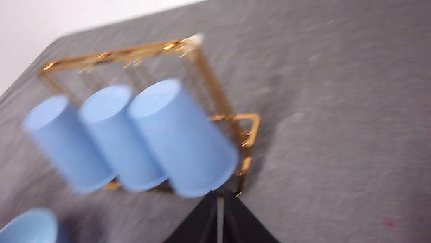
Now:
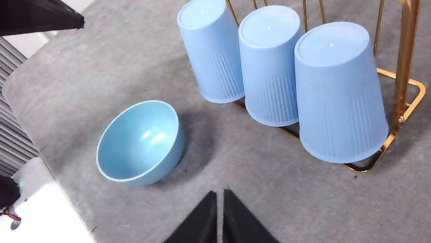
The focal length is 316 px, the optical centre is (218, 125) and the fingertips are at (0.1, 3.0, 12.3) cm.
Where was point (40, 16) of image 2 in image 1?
out of view
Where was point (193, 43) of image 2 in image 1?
[46, 140]
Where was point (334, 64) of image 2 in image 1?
[160, 109]
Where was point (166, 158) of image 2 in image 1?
out of view
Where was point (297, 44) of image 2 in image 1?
[131, 106]
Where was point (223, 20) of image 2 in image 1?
[68, 113]
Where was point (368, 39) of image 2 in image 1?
[179, 85]
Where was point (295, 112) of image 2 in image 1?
[163, 167]
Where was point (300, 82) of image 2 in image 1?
[146, 133]
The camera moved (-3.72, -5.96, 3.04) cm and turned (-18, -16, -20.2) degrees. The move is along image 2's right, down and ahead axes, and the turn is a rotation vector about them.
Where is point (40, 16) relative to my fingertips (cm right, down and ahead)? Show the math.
Same point in image 1: out of view, so can't triangulate
Estimated depth ≈ 26.5 cm
Right of the camera ≈ -14.8 cm
Down from the camera ≈ -9.0 cm
From the fingertips = (right, down, depth) - fingertips = (-14.8, -9.0, 26.5) - (0.1, 3.0, 12.3) = (-14.9, -12.0, 14.2) cm
If I closed now, would that point be between the fingertips? no
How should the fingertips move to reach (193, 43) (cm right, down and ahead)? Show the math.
Same point in image 1: (46, 140)
Lens distortion: small
Without the rotation = (46, 140) rotated by (18, 16, 20.2) degrees = (162, 0)
Shift in y = 0 - 43 = -43 px
Pixels from centre = 0 - 125 = -125 px
Depth = (focal length × move down - pixels from centre × move ahead) / shift = (316 × (-5.96) - (-125) × 3.04) / (-43) = (-1883.36 - (-380)) / (-43) = -1503.36 / (-43) = 35.0 cm
Right of the camera = (x - centre x) × depth / focal length = (193 - 218) × 35.0 / 316 = -2.8 cm
Down from the camera = (y - centre y) × depth / focal length = (43 - 125) × 35.0 / 316 = -9.1 cm
From the fingertips = (right, down, depth) - fingertips = (-2.8, -9.1, 35.0) - (0.1, 3.0, 12.3) = (-2.9, -12.1, 22.7) cm
If I closed now, would that point be between the fingertips? no
